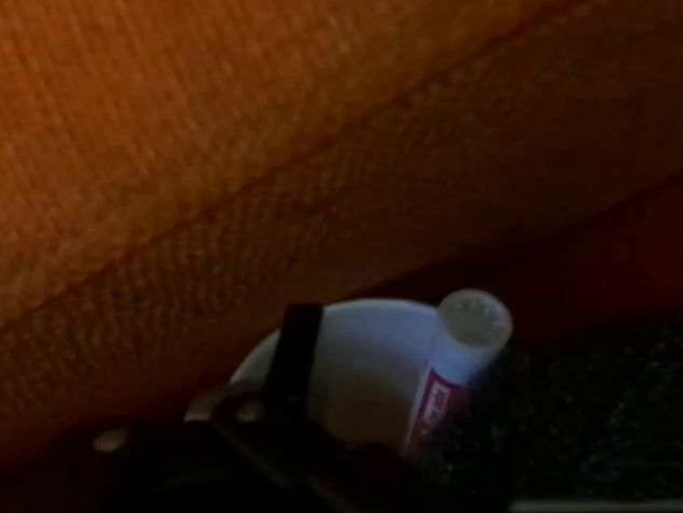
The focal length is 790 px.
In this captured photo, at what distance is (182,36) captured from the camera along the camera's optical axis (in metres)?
0.11

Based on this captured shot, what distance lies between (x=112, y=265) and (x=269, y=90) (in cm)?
3.9

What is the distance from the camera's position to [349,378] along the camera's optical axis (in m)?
0.22

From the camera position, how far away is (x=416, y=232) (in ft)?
0.55

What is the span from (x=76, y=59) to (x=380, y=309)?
0.365ft

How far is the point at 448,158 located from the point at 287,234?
0.03 m

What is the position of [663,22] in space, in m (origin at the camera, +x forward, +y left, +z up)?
(0.113, -0.048, 0.035)

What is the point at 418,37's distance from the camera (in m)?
0.10

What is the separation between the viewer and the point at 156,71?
0.11 metres

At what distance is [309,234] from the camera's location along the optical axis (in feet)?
0.45

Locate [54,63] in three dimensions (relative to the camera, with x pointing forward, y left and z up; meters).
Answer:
(0.117, 0.042, 0.028)

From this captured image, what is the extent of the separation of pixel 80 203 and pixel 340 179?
0.128 ft

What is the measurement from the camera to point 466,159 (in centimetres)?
13.4

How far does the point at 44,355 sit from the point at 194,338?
35mm

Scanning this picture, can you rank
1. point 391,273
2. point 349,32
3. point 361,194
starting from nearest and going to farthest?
point 349,32 < point 361,194 < point 391,273

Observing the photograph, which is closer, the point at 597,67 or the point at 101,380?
the point at 597,67

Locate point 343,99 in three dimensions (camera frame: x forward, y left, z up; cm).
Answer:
(10.7, 0.0, 2.2)

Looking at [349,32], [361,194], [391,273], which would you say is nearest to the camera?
[349,32]

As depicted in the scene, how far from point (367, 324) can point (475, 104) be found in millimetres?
103

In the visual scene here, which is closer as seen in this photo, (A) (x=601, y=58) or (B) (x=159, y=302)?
(A) (x=601, y=58)

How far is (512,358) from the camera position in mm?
183

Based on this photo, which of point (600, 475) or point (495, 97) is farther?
point (600, 475)

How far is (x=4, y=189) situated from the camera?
0.400 ft
